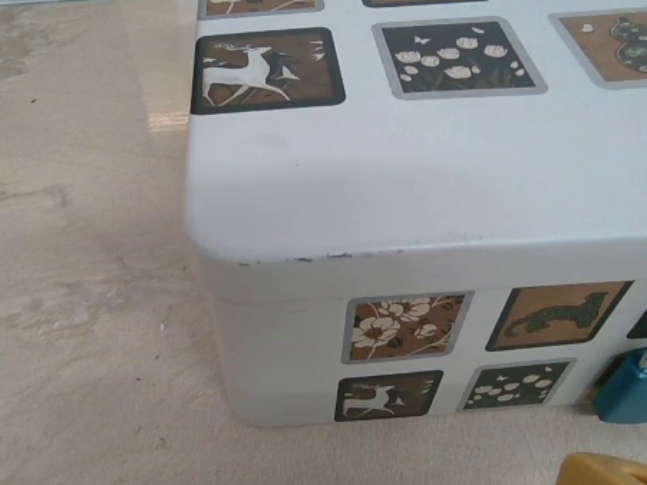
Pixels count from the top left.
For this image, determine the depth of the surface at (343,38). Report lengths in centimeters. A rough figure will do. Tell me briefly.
The depth of the surface at (343,38) is 16 centimeters.
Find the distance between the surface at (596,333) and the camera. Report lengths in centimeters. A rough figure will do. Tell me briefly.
From the viewpoint of this photo, the surface at (596,333) is 15 centimeters away.
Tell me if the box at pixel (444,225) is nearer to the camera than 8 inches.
Yes.
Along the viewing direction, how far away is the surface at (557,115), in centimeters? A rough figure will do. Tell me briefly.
The estimated depth of the surface at (557,115) from the camera is 14 centimeters.
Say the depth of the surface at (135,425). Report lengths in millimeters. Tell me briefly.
The z-distance from the camera to the surface at (135,425) is 168 millimeters.
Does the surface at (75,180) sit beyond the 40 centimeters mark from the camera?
No.
